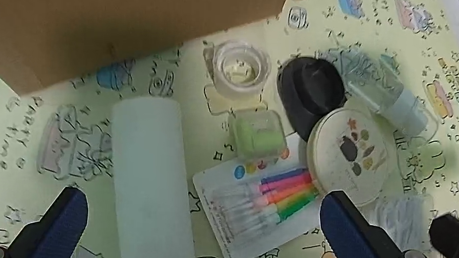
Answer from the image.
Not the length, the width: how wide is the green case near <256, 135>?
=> 3.4 cm
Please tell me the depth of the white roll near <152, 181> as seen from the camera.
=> 17.4 cm
